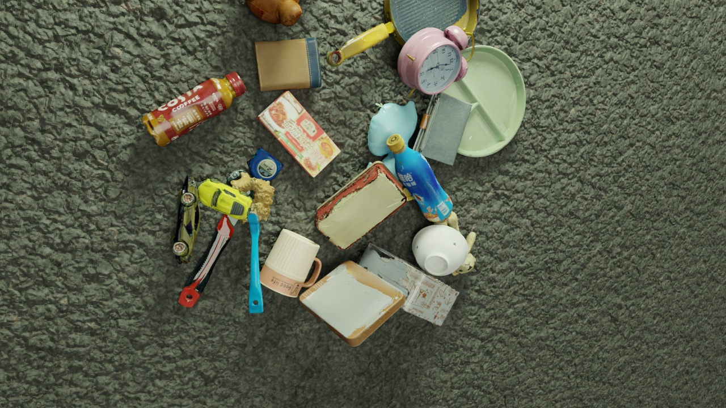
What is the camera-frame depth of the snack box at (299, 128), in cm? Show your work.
Edge pixels: (271, 103), (327, 165)
Physical size across the line of sight ≈ 15.5 cm
Apparent size = √((327 - 271)² + (165 - 103)²) = 84 px
Focal length ≈ 520 px
Depth = focal length × physical size / apparent size = 520 × 15.5 / 84 = 96.0 cm
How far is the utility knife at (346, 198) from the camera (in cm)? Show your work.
Edge pixels: (338, 201), (413, 197)
Physical size across the line of sight ≈ 15.4 cm
Apparent size = √((413 - 338)² + (201 - 197)²) = 75 px
Depth = focal length × physical size / apparent size = 520 × 15.4 / 75 = 106.8 cm
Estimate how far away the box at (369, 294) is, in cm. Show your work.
Edge pixels: (337, 266), (441, 325)
Physical size across the line of sight ≈ 22.4 cm
Apparent size = √((441 - 337)² + (325 - 266)²) = 120 px
Depth = focal length × physical size / apparent size = 520 × 22.4 / 120 = 97.1 cm
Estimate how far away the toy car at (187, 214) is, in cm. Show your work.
Edge pixels: (192, 177), (179, 263)
Physical size across the line of sight ≈ 15.1 cm
Apparent size = √((192 - 179)² + (263 - 177)²) = 87 px
Depth = focal length × physical size / apparent size = 520 × 15.1 / 87 = 90.3 cm
